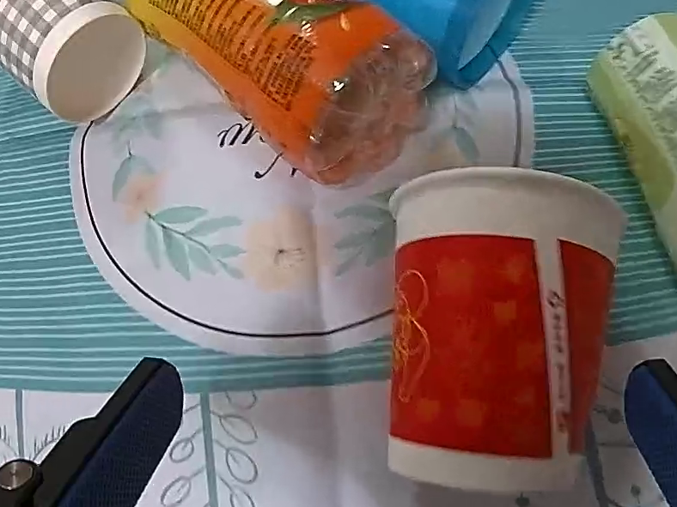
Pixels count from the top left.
Which side edge of the image is the grey checked paper cup at (53, 24) close to, right or left?

left

If arms enter from the left and right edges of the photo and the nearer arm always does the grasp, should the right arm take the red paper cup at (494, 327)?

yes

If you edit the photo so the red paper cup at (494, 327) and the orange juice bottle at (271, 53) trade places, would the red paper cup at (494, 327) then be on the right or left of the orange juice bottle at (271, 53)?

left

If your gaze crosses the photo side to side and lands on the grey checked paper cup at (53, 24) earlier than the orange juice bottle at (271, 53), which edge is it heading toward, left or right?

right

